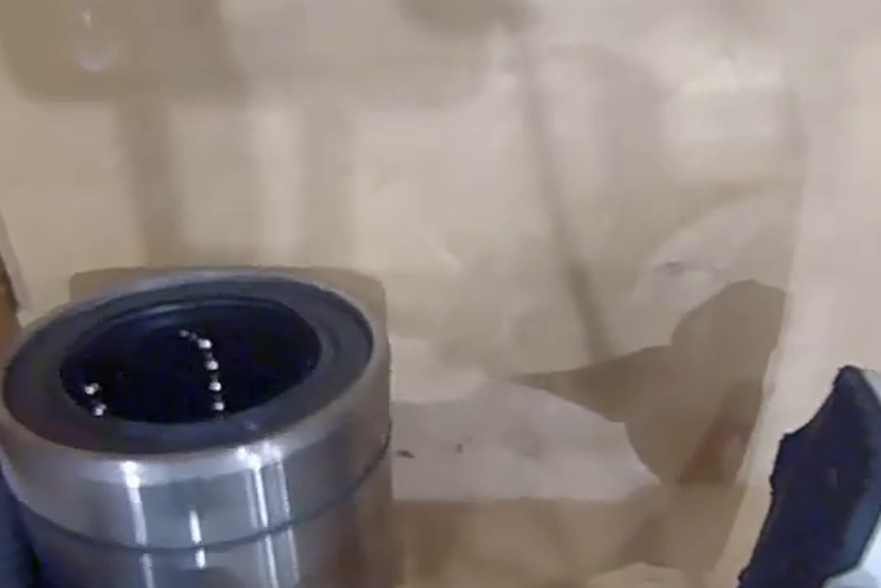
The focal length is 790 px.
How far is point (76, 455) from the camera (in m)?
0.082
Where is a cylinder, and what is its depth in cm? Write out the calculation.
Location: (199, 577)
Endpoints: (35, 550), (391, 541)
Size in pixels = sqrt((391 - 35)^2 + (550 - 541)^2) = 356 px
Physical size: about 4.3 cm
Depth = focal length * physical size / size in pixels = 790 * 4.3 / 356 = 9.5 cm
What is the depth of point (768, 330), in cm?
12.4
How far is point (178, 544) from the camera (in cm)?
8.7
